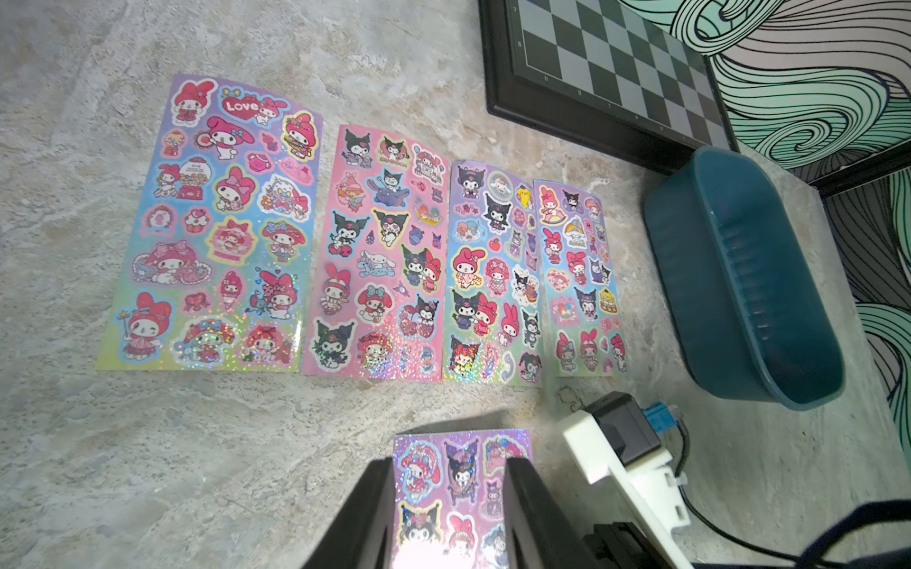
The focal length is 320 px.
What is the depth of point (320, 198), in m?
0.22
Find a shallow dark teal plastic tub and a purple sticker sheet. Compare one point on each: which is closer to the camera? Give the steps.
Shallow dark teal plastic tub: pixel (785, 348), depth ≈ 36.1 cm
Purple sticker sheet: pixel (207, 307), depth ≈ 17.2 cm
Depths: 17.2 < 36.1
Closer: purple sticker sheet
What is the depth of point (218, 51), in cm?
21.7
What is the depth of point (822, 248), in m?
0.56
